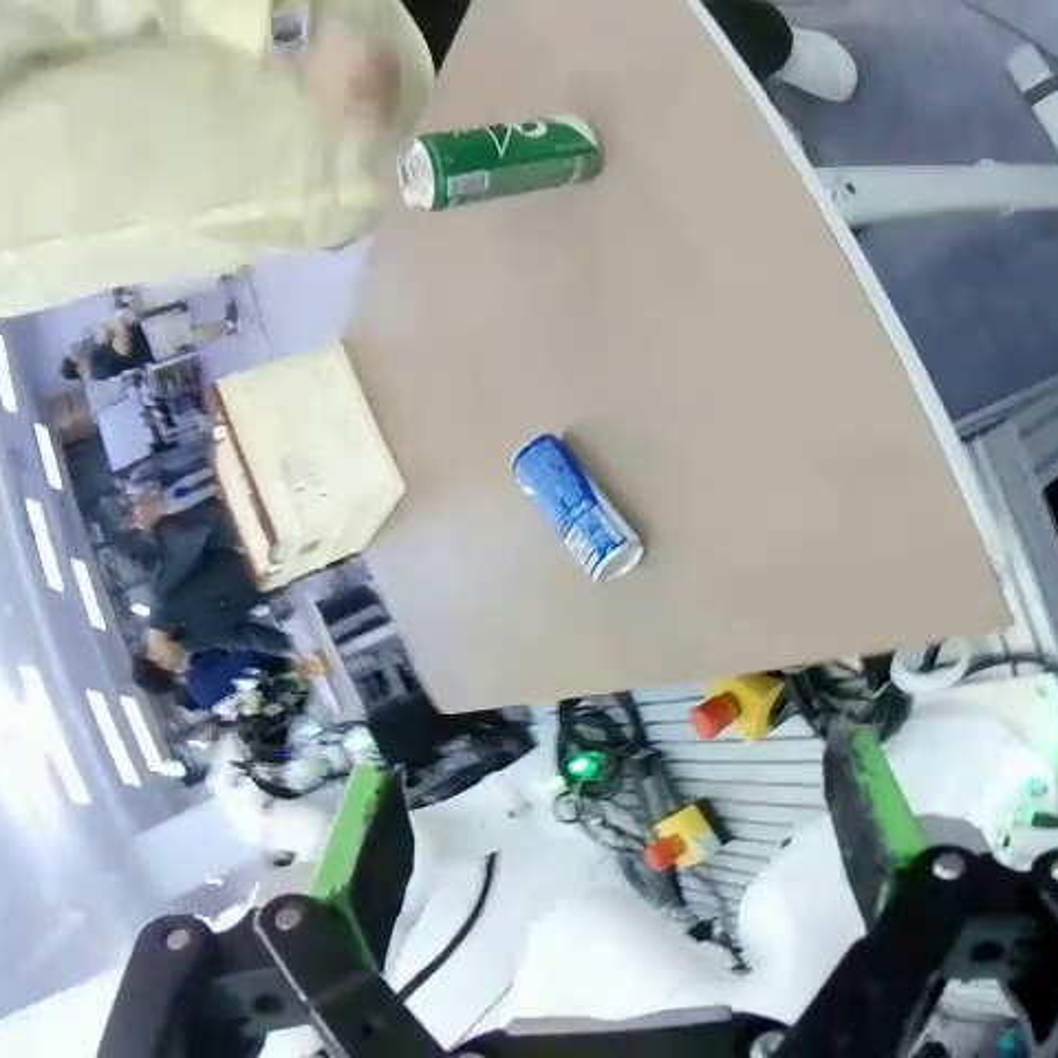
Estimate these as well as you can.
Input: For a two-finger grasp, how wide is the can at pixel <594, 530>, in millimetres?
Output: 49
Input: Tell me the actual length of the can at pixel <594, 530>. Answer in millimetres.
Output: 142
